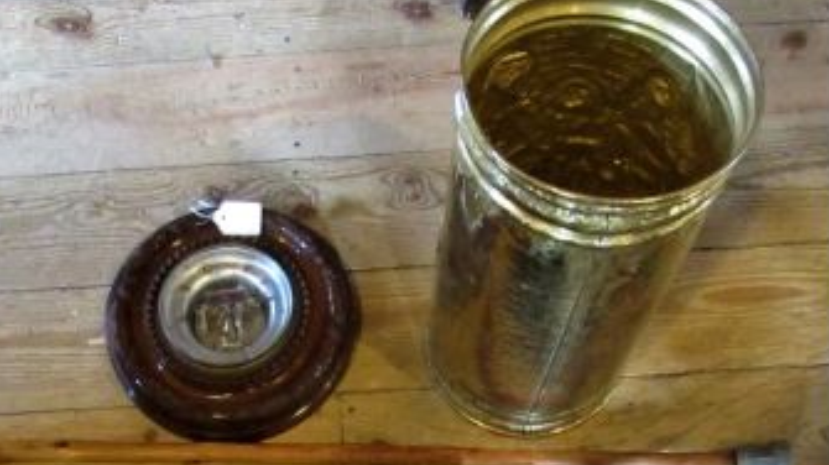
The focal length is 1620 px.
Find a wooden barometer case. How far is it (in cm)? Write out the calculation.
Position in the image: (231, 327)
Edges: (107, 345), (357, 305)
Span in the image = √((357 − 107)² + (345 − 305)²) = 253 px
Physical span ≈ 24.6 cm
Distance from the camera = focal length × physical span / span in the image = 1620 × 24.6 / 253 = 157.5 cm
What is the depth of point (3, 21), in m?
1.745
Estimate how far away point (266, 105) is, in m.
1.693
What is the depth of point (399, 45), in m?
1.709
